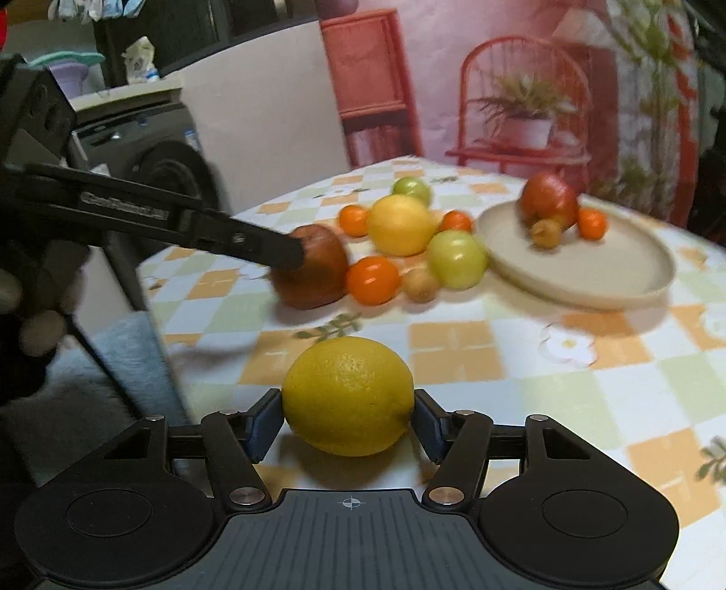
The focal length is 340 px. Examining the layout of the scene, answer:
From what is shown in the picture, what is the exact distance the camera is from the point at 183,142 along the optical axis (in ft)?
3.334

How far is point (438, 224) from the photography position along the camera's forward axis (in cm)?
29.0

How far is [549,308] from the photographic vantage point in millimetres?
214

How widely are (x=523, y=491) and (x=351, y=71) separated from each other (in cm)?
96.4

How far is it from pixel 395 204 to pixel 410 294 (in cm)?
9.5

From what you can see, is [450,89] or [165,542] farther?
[450,89]

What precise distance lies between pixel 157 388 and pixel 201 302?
0.095 m

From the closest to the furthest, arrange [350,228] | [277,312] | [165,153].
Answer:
[277,312]
[350,228]
[165,153]

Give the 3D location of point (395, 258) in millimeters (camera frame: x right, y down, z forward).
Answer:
(44, -55, 308)

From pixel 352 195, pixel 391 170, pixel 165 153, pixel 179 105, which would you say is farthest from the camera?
pixel 179 105

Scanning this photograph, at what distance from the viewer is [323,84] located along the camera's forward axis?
100.1 cm

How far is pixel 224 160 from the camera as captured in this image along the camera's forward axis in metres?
1.233

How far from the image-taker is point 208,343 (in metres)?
0.255

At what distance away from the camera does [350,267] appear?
0.832 feet

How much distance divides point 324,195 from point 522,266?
346 millimetres

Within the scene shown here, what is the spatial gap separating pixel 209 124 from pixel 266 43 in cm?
40.6

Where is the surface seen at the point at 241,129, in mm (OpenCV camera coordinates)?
(-417, -741, 1144)

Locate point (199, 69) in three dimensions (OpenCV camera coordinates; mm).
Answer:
(-593, -994, 991)

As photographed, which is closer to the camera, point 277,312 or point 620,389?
point 620,389

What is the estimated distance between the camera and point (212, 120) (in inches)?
44.35

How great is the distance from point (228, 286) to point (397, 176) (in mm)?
370

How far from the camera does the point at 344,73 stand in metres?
0.734

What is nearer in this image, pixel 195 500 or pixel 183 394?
pixel 195 500
